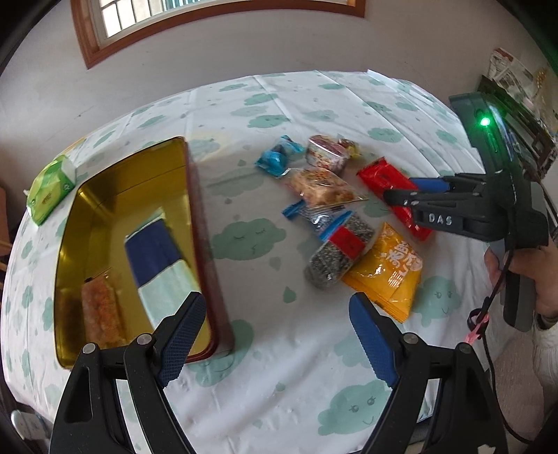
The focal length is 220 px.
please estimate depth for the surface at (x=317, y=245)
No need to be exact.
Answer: The camera is separated from the surface at (x=317, y=245) by 20 cm.
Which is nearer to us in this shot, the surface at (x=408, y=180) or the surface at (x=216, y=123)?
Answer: From the camera's viewpoint, the closer of the surface at (x=408, y=180) and the surface at (x=216, y=123) is the surface at (x=408, y=180).
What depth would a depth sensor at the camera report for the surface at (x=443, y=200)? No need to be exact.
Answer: Measured from the camera, the surface at (x=443, y=200) is 13 cm away.
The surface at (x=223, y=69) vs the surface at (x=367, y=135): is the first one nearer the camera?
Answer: no
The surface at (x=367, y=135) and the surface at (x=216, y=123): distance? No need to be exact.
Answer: The distance from the surface at (x=367, y=135) to the surface at (x=216, y=123) is 25 cm.
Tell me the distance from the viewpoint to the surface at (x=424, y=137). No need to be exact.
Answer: The estimated depth of the surface at (x=424, y=137) from the camera is 30 cm.
